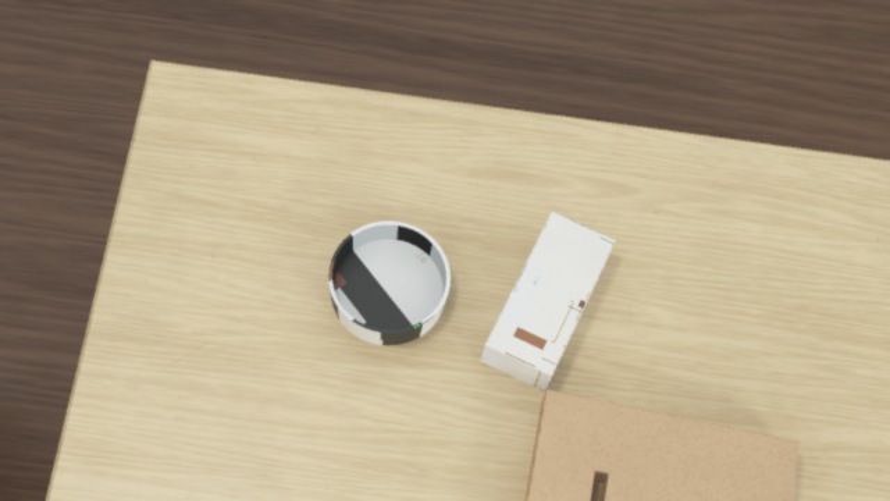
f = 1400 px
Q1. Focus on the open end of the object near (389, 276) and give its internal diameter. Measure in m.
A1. 0.054 m

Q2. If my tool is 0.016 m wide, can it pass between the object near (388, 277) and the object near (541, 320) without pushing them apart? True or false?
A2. true

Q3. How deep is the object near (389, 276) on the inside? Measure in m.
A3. 0.015 m

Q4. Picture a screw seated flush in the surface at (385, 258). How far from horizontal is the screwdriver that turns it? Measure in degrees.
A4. 90°

